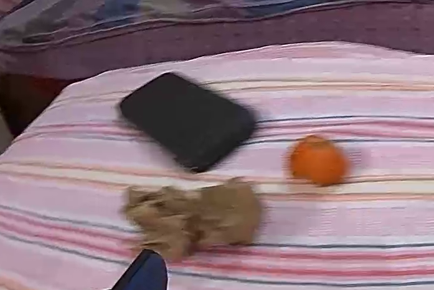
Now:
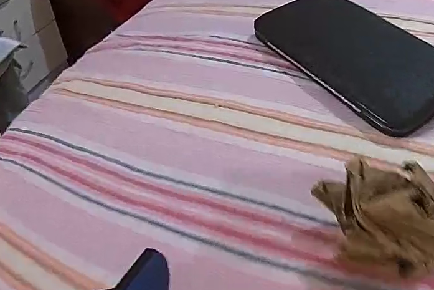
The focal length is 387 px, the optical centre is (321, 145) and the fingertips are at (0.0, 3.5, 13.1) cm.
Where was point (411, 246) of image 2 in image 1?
[163, 236]
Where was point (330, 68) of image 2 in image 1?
[159, 131]
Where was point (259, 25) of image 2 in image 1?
[122, 106]
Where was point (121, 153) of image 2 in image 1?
[30, 207]
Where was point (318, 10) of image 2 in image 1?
[159, 89]
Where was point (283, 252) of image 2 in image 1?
[111, 253]
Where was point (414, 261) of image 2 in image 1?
[163, 245]
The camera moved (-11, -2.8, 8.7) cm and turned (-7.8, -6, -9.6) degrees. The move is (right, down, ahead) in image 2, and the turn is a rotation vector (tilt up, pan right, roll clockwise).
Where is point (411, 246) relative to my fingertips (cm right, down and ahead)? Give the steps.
Same point in image 1: (163, 236)
Lens distortion: too large to triangulate
Depth ≈ 13.6 cm
Right of the camera ≈ 3.3 cm
Down from the camera ≈ 3.7 cm
Offset = (right, down, depth) − fingertips = (3.3, 3.7, 13.6) − (0.0, 3.5, 13.1) = (3.3, 0.2, 0.5) cm
Between the fingers? maybe
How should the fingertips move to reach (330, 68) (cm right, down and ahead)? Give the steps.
Same point in image 1: (159, 131)
Lens distortion: too large to triangulate
Depth ≈ 24.5 cm
Right of the camera = (x − centre x) × depth / focal length = (330 − 321) × 24.5 / 387 = 0.6 cm
Down from the camera = (y − centre y) × depth / focal length = (68 − 145) × 24.5 / 387 = -4.9 cm
Offset = (right, down, depth) − fingertips = (0.6, -4.9, 24.5) − (0.0, 3.5, 13.1) = (0.6, -8.4, 11.4) cm
Between the fingers? no
